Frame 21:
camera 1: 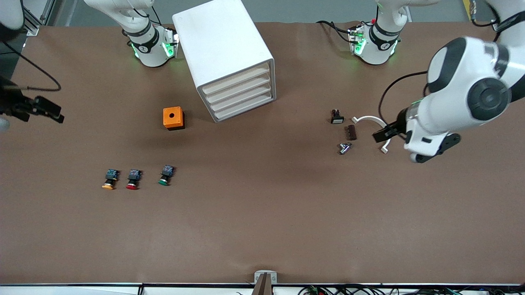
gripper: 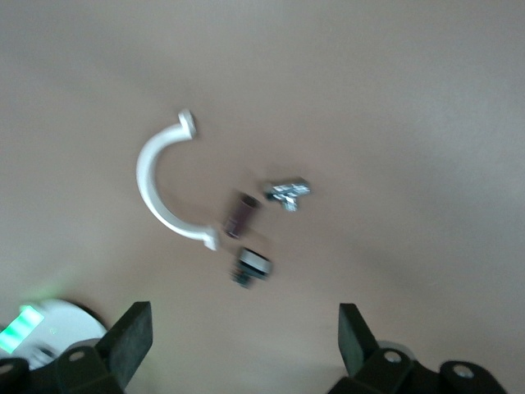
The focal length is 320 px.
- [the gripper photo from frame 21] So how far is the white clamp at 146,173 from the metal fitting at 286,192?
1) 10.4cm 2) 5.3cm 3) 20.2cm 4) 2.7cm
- 3
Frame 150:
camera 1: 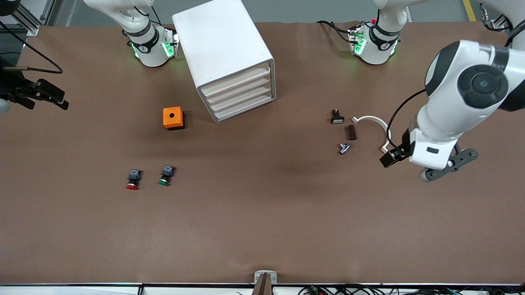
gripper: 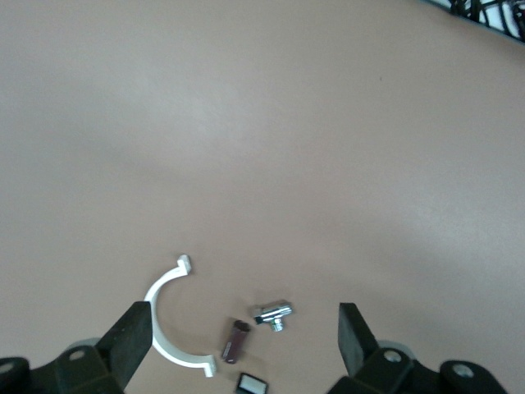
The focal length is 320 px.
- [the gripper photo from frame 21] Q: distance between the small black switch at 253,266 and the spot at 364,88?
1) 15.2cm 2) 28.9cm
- 2
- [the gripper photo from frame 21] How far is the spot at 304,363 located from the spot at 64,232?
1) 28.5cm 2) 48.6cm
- 2
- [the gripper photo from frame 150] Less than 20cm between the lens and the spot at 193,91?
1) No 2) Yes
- 1
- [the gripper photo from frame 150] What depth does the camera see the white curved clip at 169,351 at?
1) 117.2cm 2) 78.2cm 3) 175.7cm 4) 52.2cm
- 4
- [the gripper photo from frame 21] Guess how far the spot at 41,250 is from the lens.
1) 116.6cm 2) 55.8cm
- 2
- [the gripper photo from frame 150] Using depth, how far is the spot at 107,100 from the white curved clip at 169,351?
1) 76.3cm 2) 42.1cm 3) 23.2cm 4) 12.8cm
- 2
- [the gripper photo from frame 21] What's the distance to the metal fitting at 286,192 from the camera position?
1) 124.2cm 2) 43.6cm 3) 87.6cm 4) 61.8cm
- 2
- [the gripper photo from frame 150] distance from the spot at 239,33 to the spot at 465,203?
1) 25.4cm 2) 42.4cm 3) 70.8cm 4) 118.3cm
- 2
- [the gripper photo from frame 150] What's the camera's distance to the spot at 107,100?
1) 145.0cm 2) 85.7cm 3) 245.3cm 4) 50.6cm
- 4
